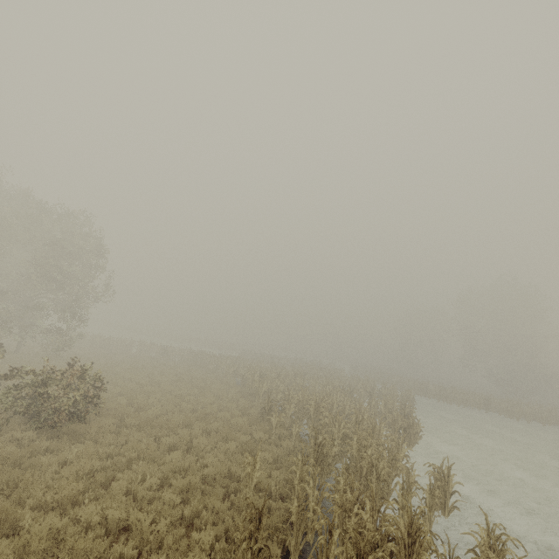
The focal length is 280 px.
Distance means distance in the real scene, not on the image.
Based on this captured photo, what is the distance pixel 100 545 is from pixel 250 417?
10299 mm

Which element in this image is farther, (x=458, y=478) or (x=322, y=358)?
(x=322, y=358)

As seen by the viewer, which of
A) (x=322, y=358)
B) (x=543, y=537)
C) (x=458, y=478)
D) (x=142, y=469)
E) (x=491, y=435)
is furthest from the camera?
(x=322, y=358)

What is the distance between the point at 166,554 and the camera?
18.8 ft

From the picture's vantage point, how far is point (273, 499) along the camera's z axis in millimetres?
8188

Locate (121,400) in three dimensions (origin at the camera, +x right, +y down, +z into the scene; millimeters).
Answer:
(-7862, 6032, 13938)

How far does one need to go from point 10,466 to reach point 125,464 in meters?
2.87

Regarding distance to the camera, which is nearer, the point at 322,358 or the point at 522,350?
the point at 522,350

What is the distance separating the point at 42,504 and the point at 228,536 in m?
4.38

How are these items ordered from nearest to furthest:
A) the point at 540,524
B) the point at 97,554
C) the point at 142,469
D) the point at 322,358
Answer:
1. the point at 97,554
2. the point at 142,469
3. the point at 540,524
4. the point at 322,358

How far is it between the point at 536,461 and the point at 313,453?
16.8 metres

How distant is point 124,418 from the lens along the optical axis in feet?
41.5

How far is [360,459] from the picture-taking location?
9648 millimetres

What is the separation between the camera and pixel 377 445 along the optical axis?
10.6 meters

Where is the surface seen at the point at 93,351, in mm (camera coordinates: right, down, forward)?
(-18389, 7106, 27562)

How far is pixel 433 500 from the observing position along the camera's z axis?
8.15 meters

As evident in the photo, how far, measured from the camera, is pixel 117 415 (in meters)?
12.4

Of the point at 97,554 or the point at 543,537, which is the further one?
the point at 543,537

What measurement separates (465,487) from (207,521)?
439 inches
